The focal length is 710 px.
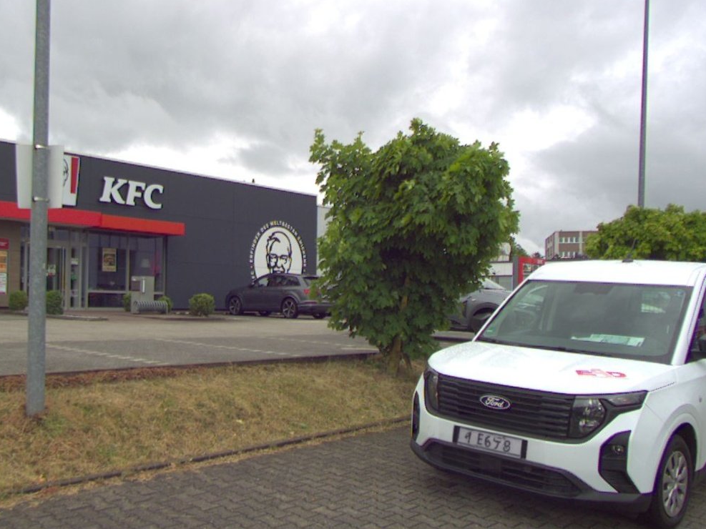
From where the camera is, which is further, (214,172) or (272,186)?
(272,186)

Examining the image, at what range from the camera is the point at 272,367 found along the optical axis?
8.24m

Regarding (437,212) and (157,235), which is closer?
(437,212)

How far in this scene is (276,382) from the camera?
771 centimetres

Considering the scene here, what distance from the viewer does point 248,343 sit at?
11.8 metres

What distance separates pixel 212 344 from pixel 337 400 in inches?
154

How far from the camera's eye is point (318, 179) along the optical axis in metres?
9.22

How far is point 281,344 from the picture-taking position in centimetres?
1189

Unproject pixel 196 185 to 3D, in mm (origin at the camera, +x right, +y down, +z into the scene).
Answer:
(-6567, -3224, 29345)

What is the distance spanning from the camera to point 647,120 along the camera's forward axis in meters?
16.2

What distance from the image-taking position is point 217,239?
30.2 meters

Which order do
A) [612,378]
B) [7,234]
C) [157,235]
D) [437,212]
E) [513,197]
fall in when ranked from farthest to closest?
[157,235]
[7,234]
[513,197]
[437,212]
[612,378]

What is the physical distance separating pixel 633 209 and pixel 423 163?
785 centimetres

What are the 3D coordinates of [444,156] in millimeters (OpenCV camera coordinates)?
(1002, -1175, 8481)

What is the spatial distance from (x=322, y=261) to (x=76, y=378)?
3.27m

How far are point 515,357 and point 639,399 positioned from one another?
2.68 feet

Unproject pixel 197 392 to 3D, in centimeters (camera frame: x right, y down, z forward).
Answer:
(-152, 120, 678)

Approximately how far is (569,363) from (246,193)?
2759 centimetres

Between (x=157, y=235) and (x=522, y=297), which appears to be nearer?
(x=522, y=297)

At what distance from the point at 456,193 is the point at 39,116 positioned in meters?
4.52

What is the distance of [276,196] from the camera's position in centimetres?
3321

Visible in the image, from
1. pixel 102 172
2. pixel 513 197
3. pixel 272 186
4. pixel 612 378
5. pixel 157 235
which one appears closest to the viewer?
pixel 612 378

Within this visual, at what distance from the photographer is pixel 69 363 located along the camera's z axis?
7.42 m
